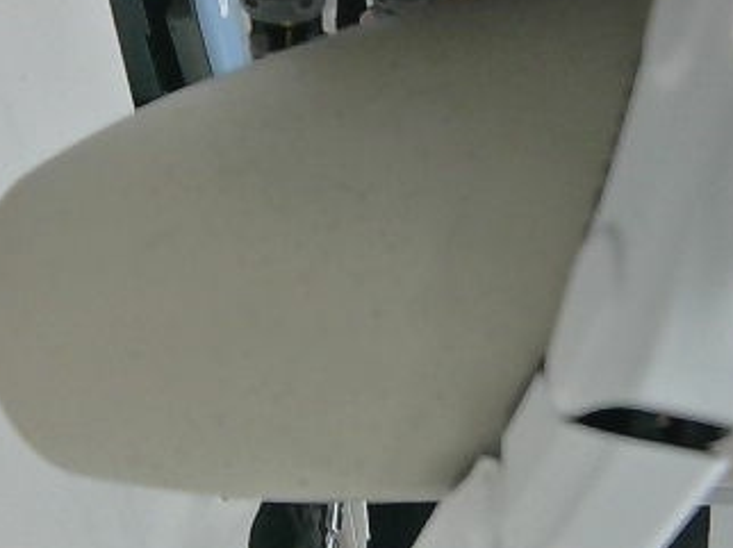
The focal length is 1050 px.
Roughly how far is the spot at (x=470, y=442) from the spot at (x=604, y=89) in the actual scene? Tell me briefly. From the spot at (x=470, y=442) to the spot at (x=604, y=89) it is 1.6 inches.
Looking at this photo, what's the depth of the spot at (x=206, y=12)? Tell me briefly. From the lens, the spot at (x=206, y=12) is about 21.8 inches away.
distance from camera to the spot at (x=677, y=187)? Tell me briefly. The camera is separated from the spot at (x=677, y=187) by 3.2 inches.
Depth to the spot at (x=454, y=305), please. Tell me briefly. From where the picture was taken, the spot at (x=454, y=305) is about 4.2 inches away.
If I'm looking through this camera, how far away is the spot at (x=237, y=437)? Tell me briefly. From where the picture was taken, the spot at (x=237, y=437) is about 4.9 inches away.
